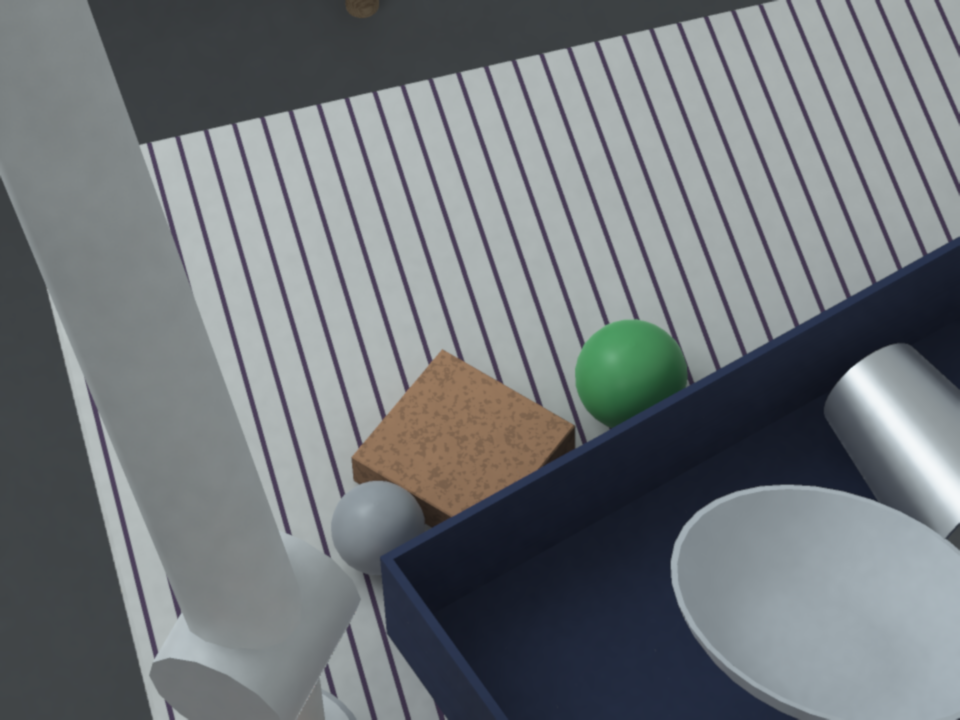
[request] i need the depth for the box at [459, 439]
[reply] About 5.6 ft
[request] Along the optical axis, what's the offset from the spot at [765, 236] to the spot at [25, 251]?
[reply] About 3.1 ft
[request] What's the depth to the ball at [628, 370]?
[reply] About 5.6 ft
